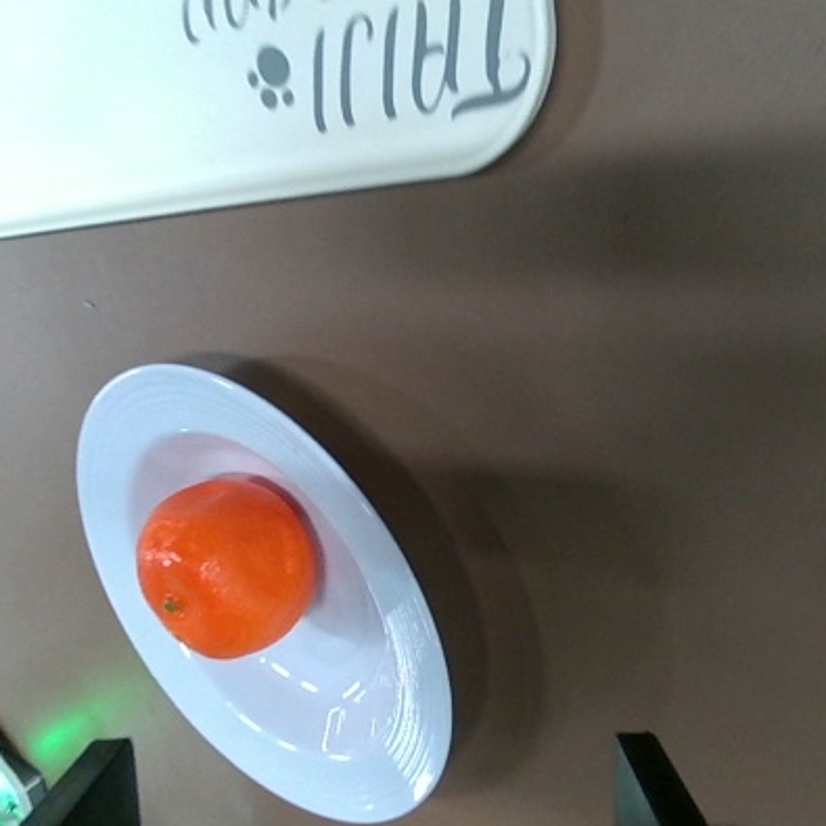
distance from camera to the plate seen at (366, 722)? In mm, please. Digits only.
347
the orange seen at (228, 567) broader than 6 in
no
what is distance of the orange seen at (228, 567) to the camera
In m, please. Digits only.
0.310
